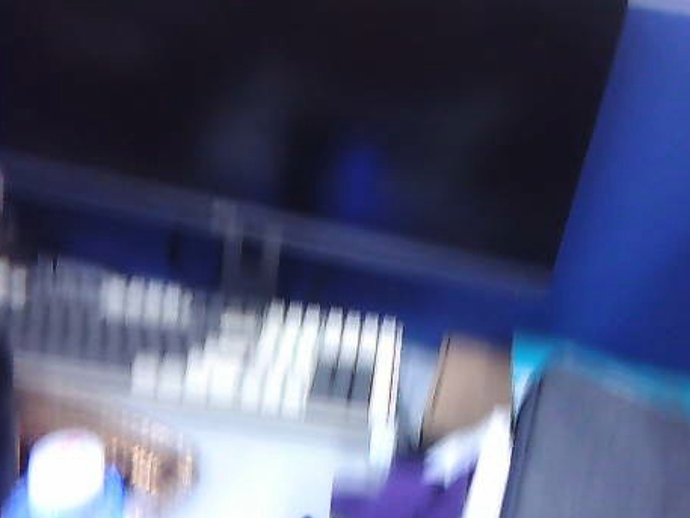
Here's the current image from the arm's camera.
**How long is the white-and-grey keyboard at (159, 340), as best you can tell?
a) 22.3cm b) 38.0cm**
b

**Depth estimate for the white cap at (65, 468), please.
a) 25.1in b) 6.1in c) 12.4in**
c

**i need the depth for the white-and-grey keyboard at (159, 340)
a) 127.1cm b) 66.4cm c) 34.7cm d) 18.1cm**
b

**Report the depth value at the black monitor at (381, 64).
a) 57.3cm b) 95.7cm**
a

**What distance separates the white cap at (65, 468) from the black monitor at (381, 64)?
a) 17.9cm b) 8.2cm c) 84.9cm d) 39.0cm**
d

